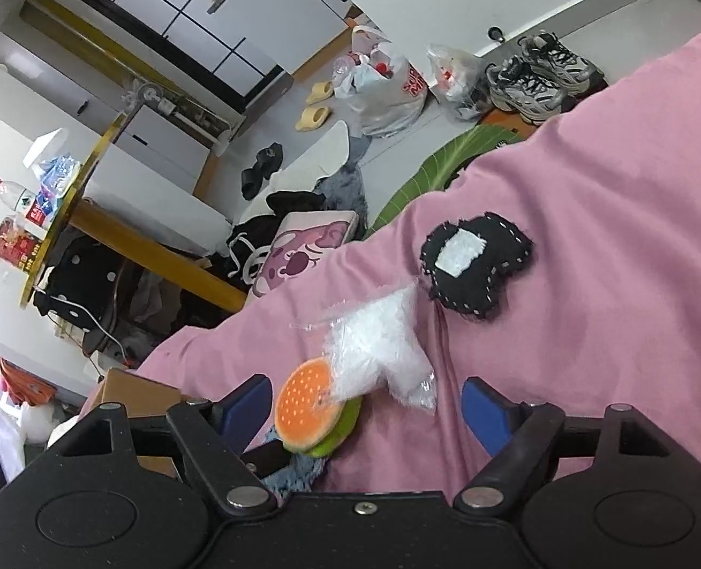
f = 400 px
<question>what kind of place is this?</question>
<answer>it looks like a cluttered room in a home, with stuff spread over the floor and a table off to the left.</answer>
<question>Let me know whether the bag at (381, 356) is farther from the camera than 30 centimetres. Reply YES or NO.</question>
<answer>NO</answer>
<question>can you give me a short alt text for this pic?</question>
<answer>a gripper's view of a clear bag of white stuffing, a burger-shaped item and a black stitched piece on pink fabric.</answer>
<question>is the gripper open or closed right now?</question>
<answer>open</answer>
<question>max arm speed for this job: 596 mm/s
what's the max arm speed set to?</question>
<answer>596 mm/s</answer>
